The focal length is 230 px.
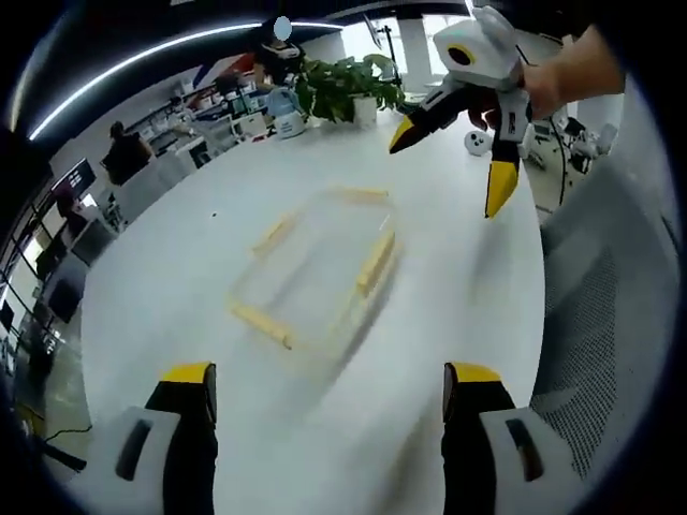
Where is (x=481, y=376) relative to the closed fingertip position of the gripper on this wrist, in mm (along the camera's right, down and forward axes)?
(69, 4, -44)

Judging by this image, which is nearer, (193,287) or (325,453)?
(325,453)

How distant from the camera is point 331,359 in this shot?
0.19 metres

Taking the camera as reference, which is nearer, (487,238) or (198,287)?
(487,238)

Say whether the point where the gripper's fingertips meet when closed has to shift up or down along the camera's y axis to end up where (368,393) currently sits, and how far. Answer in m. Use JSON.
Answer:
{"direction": "down", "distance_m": 0.060}

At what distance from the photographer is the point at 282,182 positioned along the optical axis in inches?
18.63

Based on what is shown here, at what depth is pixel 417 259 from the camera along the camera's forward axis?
0.26 metres

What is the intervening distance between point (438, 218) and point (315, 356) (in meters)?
0.24

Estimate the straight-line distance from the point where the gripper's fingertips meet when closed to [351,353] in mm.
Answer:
77

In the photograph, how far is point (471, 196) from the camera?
323 mm

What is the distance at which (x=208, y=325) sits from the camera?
24.1cm

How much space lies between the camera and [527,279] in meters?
0.20

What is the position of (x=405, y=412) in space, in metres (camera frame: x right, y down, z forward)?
(0.052, 0.122, 0.146)

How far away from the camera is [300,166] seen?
52.4 cm

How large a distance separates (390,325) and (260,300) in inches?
5.92

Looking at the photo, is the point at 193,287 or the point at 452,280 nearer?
the point at 452,280

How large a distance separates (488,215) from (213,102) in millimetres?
5086

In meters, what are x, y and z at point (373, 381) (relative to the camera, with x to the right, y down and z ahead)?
(0.028, 0.102, 0.171)

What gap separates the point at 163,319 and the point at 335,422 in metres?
0.29

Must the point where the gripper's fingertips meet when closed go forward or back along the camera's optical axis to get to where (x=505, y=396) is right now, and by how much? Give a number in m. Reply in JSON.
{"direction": "back", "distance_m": 0.063}

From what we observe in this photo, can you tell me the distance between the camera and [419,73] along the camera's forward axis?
10.664 feet

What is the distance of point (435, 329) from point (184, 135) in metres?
4.88

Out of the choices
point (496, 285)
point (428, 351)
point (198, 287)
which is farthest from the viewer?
point (198, 287)

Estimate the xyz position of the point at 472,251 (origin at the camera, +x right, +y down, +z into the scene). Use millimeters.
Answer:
(164, -10, 246)

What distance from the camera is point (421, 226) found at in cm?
29.3

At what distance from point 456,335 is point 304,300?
0.16 metres

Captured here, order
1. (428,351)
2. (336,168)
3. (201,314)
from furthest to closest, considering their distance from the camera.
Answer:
1. (336,168)
2. (201,314)
3. (428,351)
